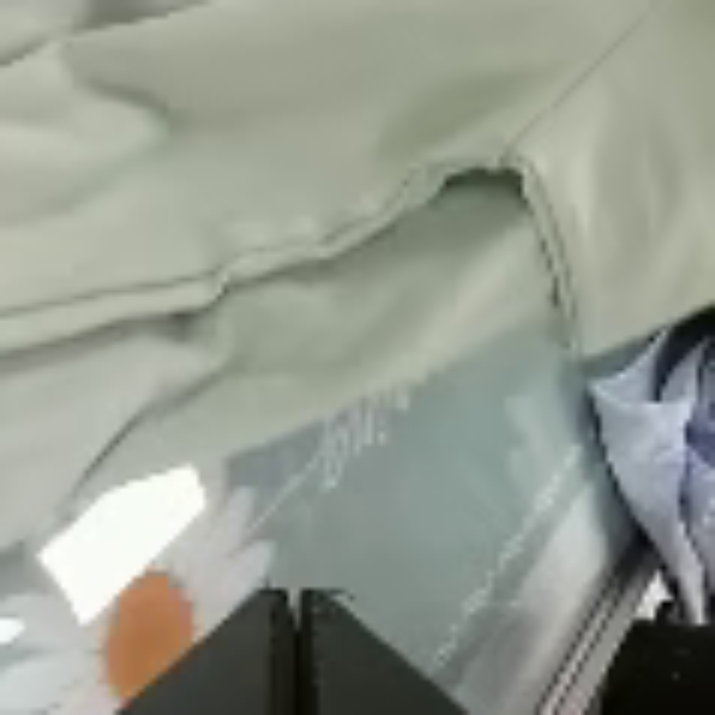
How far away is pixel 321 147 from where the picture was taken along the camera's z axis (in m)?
0.452

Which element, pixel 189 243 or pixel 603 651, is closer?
pixel 189 243

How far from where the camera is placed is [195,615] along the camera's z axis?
1.364 ft

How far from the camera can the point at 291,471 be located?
0.455 metres

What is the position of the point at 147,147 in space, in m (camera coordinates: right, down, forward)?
(-0.058, -0.058, 0.397)

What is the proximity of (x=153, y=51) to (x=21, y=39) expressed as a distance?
48 mm

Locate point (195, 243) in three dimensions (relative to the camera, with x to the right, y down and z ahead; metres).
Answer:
(-0.046, -0.032, 0.407)

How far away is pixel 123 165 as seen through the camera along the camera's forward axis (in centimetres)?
38.8

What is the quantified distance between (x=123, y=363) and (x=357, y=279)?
4.42 inches

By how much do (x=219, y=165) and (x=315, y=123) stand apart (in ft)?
0.149

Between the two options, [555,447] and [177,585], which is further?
[555,447]

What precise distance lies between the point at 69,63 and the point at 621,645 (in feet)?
1.208

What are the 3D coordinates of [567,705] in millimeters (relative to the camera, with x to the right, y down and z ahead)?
(89, 148, 610)

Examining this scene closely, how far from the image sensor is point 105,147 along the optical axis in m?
0.382

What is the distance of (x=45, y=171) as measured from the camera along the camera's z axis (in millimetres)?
363

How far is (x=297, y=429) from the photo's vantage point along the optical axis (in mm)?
458

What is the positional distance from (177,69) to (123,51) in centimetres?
2.2

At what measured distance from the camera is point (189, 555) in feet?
1.354

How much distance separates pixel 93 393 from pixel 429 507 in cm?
18.1

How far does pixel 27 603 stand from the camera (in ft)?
1.179

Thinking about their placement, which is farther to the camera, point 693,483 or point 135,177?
point 693,483
